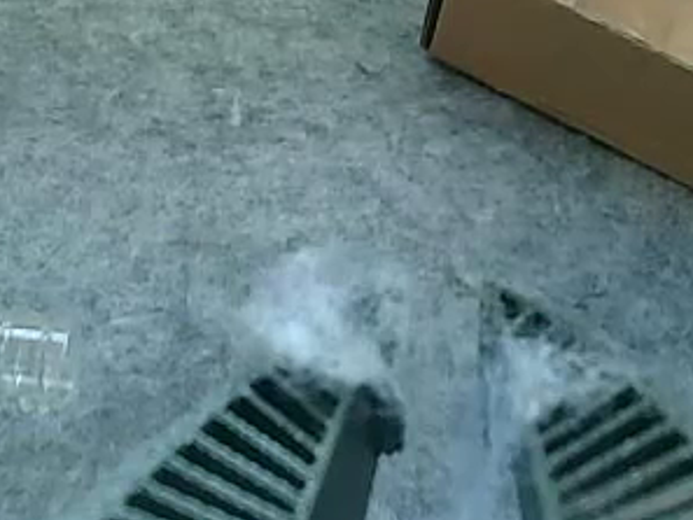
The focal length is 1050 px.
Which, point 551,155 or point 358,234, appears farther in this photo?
point 551,155

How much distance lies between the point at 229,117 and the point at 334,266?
5.8cm

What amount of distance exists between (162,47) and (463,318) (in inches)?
4.75

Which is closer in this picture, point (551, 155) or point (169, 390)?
point (169, 390)

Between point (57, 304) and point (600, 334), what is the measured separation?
5.02 inches

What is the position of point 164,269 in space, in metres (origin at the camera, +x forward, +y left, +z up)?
(0.253, 0.043, -0.002)

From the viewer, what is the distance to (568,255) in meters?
0.272

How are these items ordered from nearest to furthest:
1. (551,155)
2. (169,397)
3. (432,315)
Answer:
(169,397) < (432,315) < (551,155)

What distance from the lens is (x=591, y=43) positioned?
277mm

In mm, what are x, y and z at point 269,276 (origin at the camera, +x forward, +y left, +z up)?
(256, 18, -4)

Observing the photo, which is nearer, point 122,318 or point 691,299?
point 122,318

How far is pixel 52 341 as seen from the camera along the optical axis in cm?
23.6

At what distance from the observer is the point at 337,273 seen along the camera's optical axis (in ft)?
0.849

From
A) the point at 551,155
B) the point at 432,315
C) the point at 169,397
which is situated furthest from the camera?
the point at 551,155

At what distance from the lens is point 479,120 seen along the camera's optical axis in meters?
0.301

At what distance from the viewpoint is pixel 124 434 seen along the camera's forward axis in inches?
8.85

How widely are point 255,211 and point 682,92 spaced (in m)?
0.117

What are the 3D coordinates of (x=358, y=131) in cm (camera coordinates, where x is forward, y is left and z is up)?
(29.1, -0.3, 3.6)

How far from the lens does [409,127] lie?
295 millimetres

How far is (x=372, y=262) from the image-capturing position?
262 mm

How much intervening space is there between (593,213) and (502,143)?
0.033 metres

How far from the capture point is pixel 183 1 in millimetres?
319

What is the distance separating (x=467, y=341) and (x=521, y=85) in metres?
0.089
